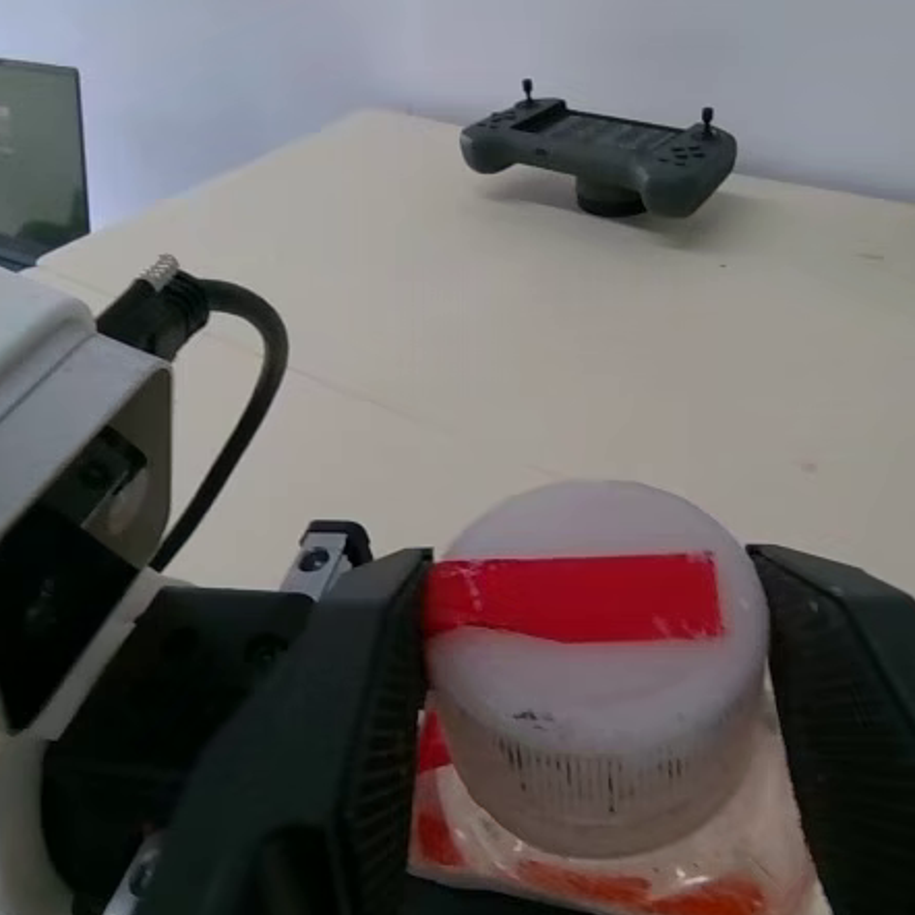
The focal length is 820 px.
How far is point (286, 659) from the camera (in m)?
0.073
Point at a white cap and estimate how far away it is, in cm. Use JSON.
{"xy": [599, 750], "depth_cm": 8.0}
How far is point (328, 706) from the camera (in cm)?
6.6
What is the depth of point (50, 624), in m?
0.111
